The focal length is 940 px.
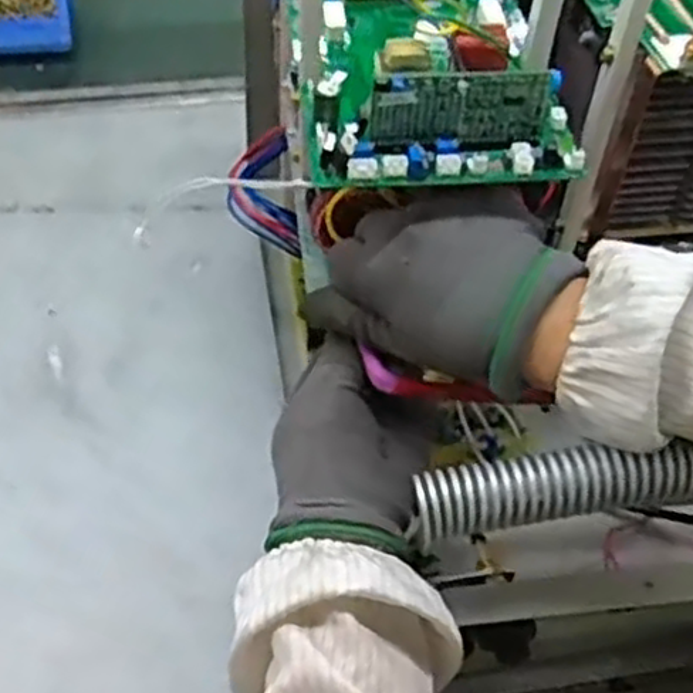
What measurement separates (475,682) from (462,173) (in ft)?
0.90

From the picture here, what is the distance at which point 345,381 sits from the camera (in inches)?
18.37

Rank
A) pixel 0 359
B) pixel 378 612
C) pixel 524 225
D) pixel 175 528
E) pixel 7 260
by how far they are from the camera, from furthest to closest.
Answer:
pixel 7 260
pixel 0 359
pixel 175 528
pixel 524 225
pixel 378 612

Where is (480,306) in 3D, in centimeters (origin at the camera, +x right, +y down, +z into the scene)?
(6.2, -1.8, 44.2)

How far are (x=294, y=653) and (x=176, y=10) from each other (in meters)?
0.80

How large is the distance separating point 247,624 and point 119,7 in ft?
2.56

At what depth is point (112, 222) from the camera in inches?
30.58

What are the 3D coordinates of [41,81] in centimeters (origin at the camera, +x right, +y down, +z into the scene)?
(-29.1, -25.0, 91.4)

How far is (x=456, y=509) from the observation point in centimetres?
41.6

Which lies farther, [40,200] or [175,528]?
[40,200]

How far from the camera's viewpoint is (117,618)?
1.696 feet

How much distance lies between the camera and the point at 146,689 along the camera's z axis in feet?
1.63

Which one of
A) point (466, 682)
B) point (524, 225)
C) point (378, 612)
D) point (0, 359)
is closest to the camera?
point (378, 612)

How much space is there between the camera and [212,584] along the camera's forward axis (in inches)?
21.36

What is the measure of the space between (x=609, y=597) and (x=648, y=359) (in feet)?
0.47

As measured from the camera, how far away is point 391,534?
42.6 cm

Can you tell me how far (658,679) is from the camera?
52.5cm

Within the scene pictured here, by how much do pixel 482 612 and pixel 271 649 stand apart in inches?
4.69

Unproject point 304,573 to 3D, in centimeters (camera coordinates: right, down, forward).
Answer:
(-1.8, 9.6, 38.8)

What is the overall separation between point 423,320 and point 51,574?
0.27m

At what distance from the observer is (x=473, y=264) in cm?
44.3

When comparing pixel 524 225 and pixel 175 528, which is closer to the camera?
pixel 524 225

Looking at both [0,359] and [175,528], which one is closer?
[175,528]
